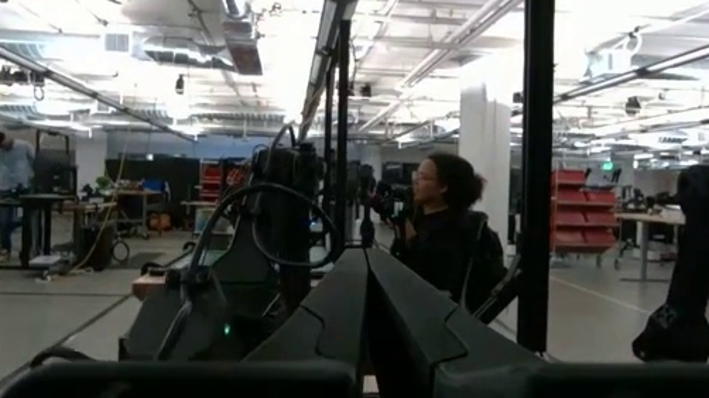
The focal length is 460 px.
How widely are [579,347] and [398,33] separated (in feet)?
10.425

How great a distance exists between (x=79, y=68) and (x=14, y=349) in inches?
143.46

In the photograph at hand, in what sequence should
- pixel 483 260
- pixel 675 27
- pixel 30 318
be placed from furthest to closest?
pixel 675 27, pixel 30 318, pixel 483 260

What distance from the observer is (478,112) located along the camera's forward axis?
4704 millimetres

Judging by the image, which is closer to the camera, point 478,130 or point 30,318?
point 30,318

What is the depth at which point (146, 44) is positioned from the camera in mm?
4717

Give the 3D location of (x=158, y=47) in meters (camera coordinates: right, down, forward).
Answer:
(-2.106, -1.634, 4.752)

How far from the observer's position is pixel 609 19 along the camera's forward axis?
4178 mm

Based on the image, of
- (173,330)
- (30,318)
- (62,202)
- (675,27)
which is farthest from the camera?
(62,202)

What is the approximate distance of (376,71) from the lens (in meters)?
5.391

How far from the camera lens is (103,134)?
5.669 m

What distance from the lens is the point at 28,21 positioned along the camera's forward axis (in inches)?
175.24

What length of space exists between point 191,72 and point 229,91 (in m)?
0.506

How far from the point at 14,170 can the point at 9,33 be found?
62.89 inches

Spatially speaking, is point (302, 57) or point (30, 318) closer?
point (30, 318)

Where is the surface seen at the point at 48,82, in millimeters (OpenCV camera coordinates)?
(-3854, -1469, 5466)

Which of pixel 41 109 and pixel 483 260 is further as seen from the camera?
pixel 41 109

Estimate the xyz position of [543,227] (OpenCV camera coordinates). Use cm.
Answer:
(30.6, 4.7, 76.3)

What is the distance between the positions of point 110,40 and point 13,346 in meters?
3.130

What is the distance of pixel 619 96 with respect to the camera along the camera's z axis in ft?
18.613

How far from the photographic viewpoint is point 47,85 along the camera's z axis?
5477mm

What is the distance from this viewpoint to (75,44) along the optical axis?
4634 mm

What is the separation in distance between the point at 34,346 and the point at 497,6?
176.03 inches
